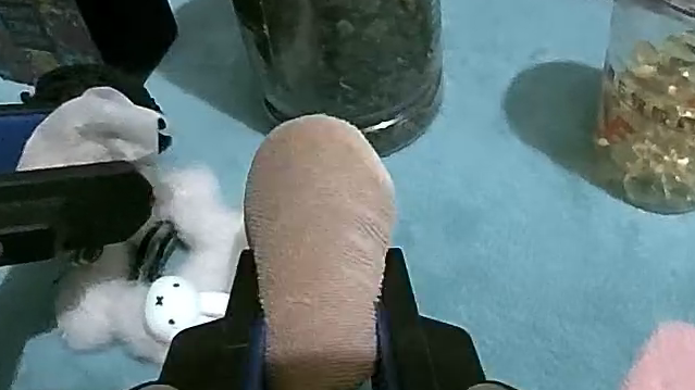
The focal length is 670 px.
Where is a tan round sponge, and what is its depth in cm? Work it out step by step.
Position in the image: (318, 209)
Opposite edges: (257, 270), (387, 252)
Span in pixels = sqrt((387 - 257)^2 + (270 - 252)^2) = 131 px
Physical span ≈ 2.1 cm
Depth = focal length * physical span / span in pixels = 670 * 2.1 / 131 = 10.7 cm
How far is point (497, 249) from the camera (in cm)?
16.4
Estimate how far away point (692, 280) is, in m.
0.145
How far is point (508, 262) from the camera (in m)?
0.161
